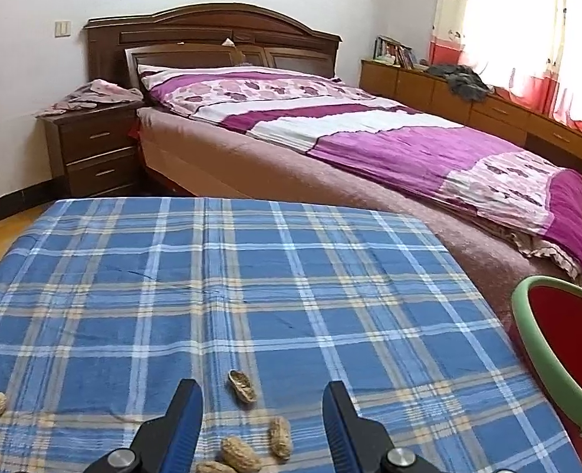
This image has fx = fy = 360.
What is the distance between pixel [71, 83] and the plaid tablecloth @ [331, 290], measured point to point in cm?
Answer:
190
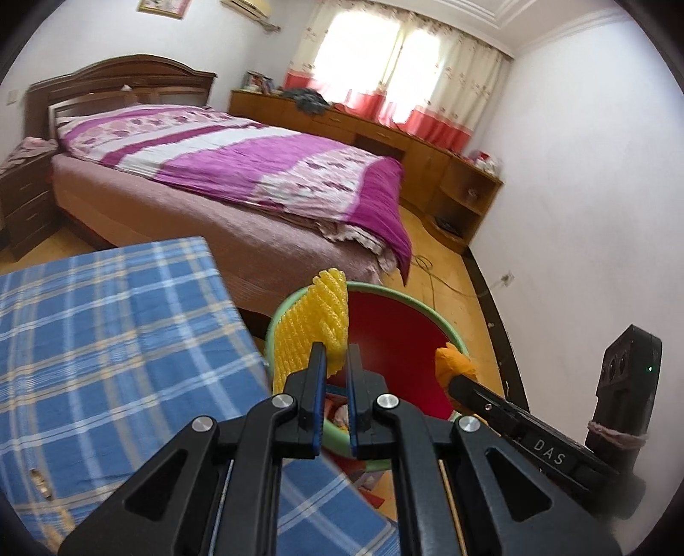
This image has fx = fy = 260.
What is the distance between pixel [510, 385] and pixel [384, 90], measured point to point in cm?
Answer:
309
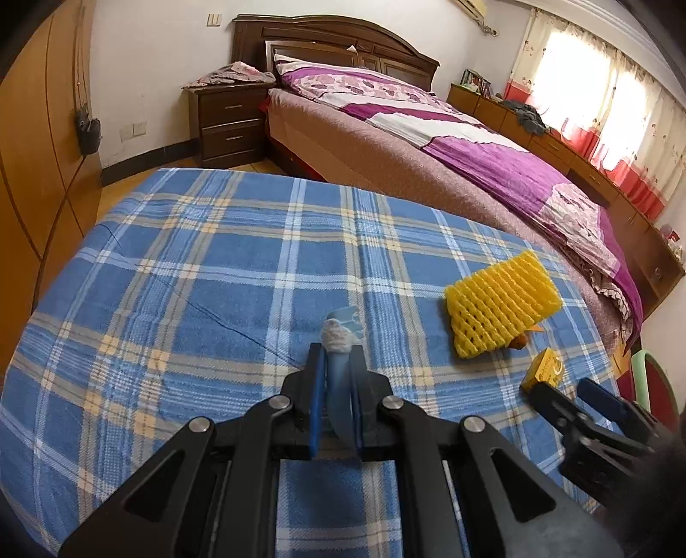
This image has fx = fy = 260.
What is the distance between pixel [148, 441] and the thin blue plastic scrap @ [339, 386], measured point to point in cm?
Answer:
10
